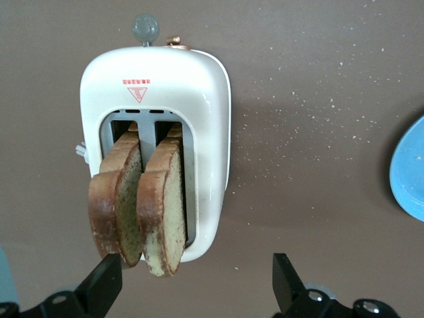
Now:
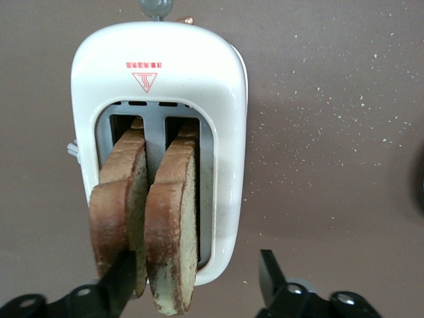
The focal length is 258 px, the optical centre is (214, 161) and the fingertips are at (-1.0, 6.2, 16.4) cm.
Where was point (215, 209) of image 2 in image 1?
[197, 195]
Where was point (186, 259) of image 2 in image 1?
[172, 234]
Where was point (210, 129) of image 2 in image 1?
[190, 130]
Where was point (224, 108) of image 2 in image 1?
[201, 113]
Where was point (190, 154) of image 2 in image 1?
[174, 150]
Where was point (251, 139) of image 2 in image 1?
[236, 138]
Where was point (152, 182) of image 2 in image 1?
[143, 172]
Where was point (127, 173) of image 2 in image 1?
[121, 165]
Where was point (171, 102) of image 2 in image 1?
[159, 109]
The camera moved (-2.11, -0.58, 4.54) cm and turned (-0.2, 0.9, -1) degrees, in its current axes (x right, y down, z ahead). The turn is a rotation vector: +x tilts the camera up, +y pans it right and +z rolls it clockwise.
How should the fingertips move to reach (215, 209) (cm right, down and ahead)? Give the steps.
Same point in image 1: (197, 195)
Lens distortion: small
Without the rotation = (197, 195) rotated by (0.2, -0.9, 1) degrees = (192, 194)
Shift in x = 192 - 215 = -23 px
Pixels from centre = 192 - 214 = -22 px
Depth = (focal length · move right - pixels from centre · move ahead) / shift = (258 · (-2.11) - (-22) · 4.54) / (-23) = (-544.38 - (-99.88)) / (-23) = -444.5 / (-23) = 19.3 cm
Right of the camera = (x - centre x) · depth / focal length = (215 - 214) · 19.3 / 258 = 0.1 cm
Down from the camera = (y - centre y) · depth / focal length = (209 - 161) · 19.3 / 258 = 3.6 cm
From the fingertips = (right, down, depth) - fingertips = (0.1, 3.6, 19.3) - (-1.0, 6.2, 16.4) = (1.1, -2.6, 2.9) cm
Would the fingertips close on that exact spot? no
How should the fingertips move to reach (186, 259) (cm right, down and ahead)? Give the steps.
Same point in image 1: (172, 234)
Lens distortion: small
Without the rotation = (172, 234) rotated by (0.2, -0.9, 1) degrees = (167, 232)
Shift in y = 232 - 259 = -27 px
Pixels from centre = 232 - 161 = 71 px
Depth = (focal length · move down - pixels from centre · move ahead) / shift = (258 · (-0.58) - 71 · 4.54) / (-27) = (-149.64 - 322.34) / (-27) = -471.98 / (-27) = 17.5 cm
Right of the camera = (x - centre x) · depth / focal length = (186 - 214) · 17.5 / 258 = -1.9 cm
Down from the camera = (y - centre y) · depth / focal length = (259 - 161) · 17.5 / 258 = 6.6 cm
From the fingertips = (right, down, depth) - fingertips = (-1.9, 6.6, 17.5) - (-1.0, 6.2, 16.4) = (-0.9, 0.4, 1.1) cm
Would the fingertips close on that exact spot? maybe
